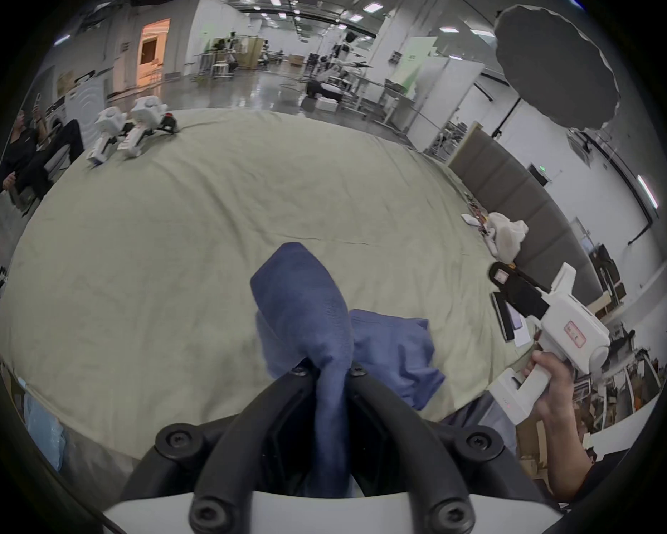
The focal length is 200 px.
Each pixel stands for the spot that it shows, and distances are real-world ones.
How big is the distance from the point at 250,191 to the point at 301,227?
14.6cm

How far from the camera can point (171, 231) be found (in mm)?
279

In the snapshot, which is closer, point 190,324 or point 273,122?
point 190,324

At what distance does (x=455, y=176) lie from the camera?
39.32 inches

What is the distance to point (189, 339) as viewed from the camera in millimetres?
211

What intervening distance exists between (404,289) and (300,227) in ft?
0.78

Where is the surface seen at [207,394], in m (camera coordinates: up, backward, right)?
(-0.157, -0.185, -0.156)

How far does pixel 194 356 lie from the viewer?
0.20 m

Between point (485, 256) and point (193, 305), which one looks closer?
point (193, 305)

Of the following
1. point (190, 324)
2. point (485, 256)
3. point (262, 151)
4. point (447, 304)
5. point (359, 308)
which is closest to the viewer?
point (190, 324)

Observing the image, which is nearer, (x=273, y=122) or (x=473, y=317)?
(x=473, y=317)

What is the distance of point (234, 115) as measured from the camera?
62.2cm

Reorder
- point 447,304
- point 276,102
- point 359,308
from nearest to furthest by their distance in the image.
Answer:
point 359,308, point 447,304, point 276,102

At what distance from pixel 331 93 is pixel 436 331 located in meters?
3.96

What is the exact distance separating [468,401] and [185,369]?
1.645 feet

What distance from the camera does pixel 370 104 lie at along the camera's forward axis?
12.553 ft

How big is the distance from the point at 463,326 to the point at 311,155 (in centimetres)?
63.2

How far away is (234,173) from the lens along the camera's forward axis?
413 mm

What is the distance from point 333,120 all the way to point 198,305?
307.7 cm

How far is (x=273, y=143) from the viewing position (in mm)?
548

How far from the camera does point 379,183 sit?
1.947 feet

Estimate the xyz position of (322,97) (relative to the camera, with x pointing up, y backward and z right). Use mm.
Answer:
(2701, -2504, -173)

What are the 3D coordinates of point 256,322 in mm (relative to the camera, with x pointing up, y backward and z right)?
(-76, -260, -107)
